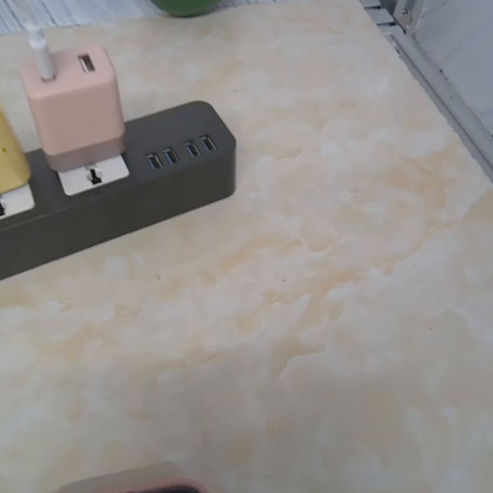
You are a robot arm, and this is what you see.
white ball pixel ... No white ball in view.
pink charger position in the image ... column 72, row 111
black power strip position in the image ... column 122, row 194
